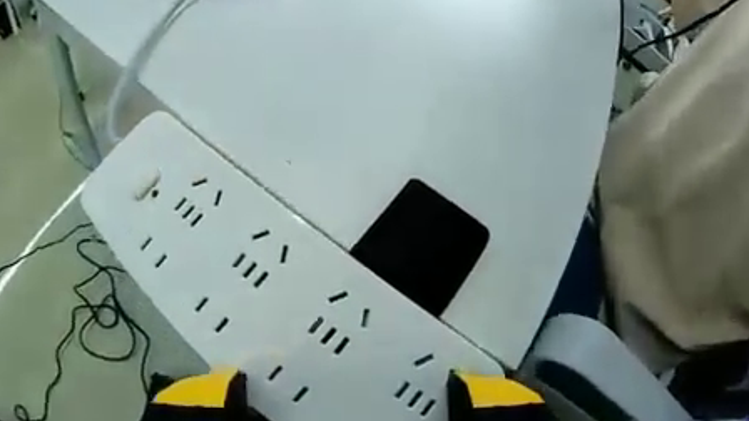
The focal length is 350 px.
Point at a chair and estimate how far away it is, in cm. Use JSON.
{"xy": [619, 381], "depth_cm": 21.2}
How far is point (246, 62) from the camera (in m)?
0.215
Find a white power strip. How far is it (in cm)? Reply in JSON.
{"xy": [268, 289], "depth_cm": 13.7}
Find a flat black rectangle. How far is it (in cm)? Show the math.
Position in the image: (418, 244)
Opposite edges: (381, 213), (466, 276)
Apparent size = sqrt((466 - 381)**2 + (276 - 213)**2) = 106 px
Actual size ~ 5.0 cm
Depth = focal length * actual size / apparent size = 350 * 5.0 / 106 = 16.5 cm
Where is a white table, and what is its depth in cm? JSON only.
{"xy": [452, 30], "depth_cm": 24.5}
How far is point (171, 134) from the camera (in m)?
0.169
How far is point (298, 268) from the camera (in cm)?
14.1
